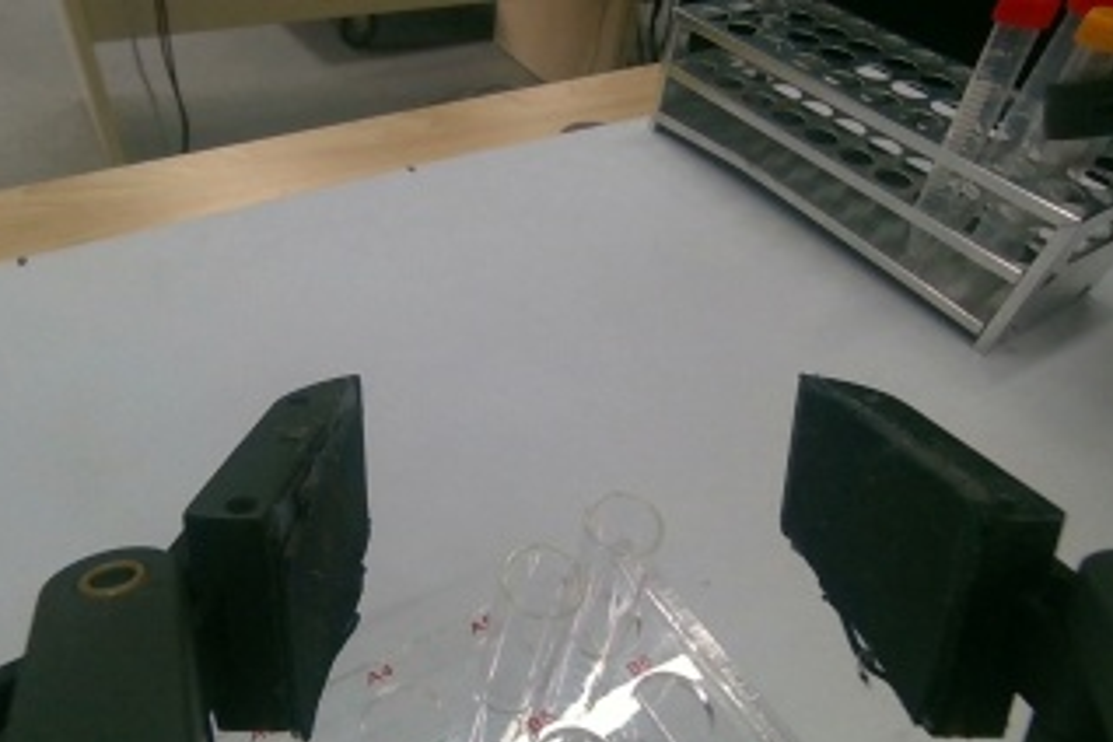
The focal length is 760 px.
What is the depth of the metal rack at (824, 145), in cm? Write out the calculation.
True span ≈ 25.3 cm
Edge pixels: (665, 69), (1109, 268)
Span in pixels = √((1109 − 665)² + (268 − 69)²) = 487 px
Depth = focal length × true span ÷ span in pixels = 760 × 25.3 ÷ 487 = 39.5 cm
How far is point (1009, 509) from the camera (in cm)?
6.8
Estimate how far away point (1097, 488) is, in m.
0.302
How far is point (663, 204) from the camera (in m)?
0.424
